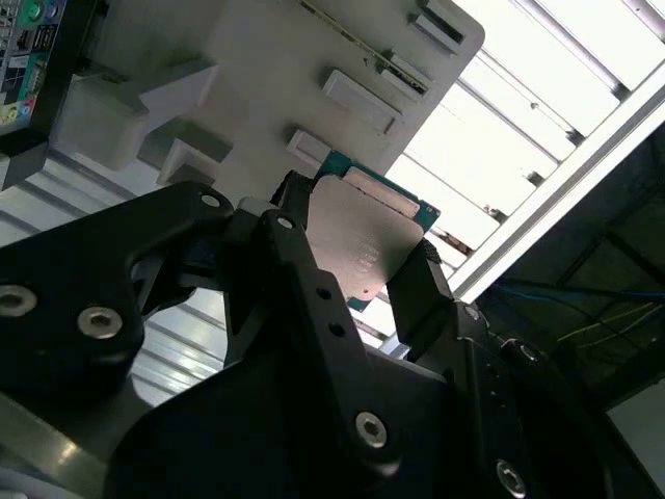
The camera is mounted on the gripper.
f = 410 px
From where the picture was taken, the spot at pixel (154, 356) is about 0.428 m away.
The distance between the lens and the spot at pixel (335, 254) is 0.151 m.
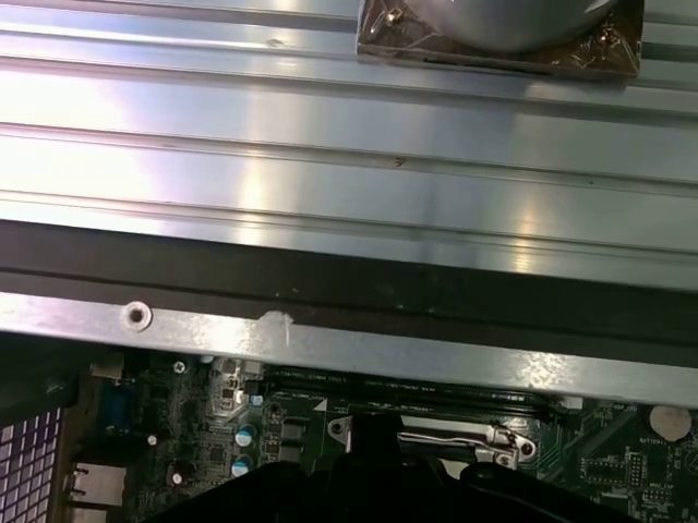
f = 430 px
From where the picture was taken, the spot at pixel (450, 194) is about 0.248 m away.
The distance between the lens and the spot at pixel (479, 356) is 0.070 m.
